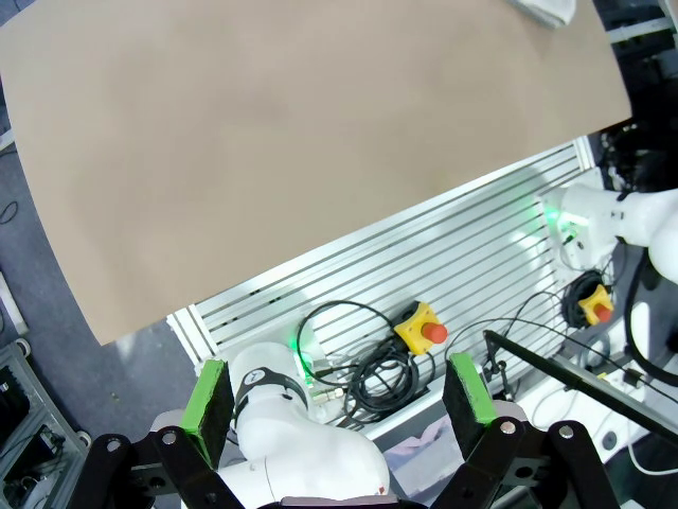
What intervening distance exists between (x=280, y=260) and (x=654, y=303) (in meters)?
1.370

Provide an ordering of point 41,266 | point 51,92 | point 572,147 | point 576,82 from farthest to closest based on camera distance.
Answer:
point 41,266
point 572,147
point 576,82
point 51,92

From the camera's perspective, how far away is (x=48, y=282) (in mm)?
1247

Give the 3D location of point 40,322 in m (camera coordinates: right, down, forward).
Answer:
(-1.240, 0.252, 1.261)

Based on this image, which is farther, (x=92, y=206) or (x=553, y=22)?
(x=553, y=22)

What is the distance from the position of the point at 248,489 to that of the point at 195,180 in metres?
0.409

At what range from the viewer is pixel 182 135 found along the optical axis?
19.74 inches

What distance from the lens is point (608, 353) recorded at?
0.895 meters

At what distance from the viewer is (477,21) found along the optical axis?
0.562 metres

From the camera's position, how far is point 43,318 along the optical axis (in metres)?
1.263

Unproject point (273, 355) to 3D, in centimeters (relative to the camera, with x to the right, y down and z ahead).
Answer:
(-11.3, 16.6, 67.0)

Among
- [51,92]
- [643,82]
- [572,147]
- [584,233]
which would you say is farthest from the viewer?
[643,82]

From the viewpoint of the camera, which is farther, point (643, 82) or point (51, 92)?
point (643, 82)

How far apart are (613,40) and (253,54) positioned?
1.760 m

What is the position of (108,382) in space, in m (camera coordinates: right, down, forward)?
(-0.962, 0.504, 1.373)

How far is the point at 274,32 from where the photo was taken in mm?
501

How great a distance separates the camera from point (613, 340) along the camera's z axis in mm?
896

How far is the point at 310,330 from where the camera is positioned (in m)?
0.734

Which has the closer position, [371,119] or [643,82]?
[371,119]

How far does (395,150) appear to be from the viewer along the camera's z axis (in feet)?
1.876

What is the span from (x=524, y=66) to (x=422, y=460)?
856mm

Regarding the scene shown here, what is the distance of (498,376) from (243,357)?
0.610 m

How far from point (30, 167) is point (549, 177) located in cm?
104.3
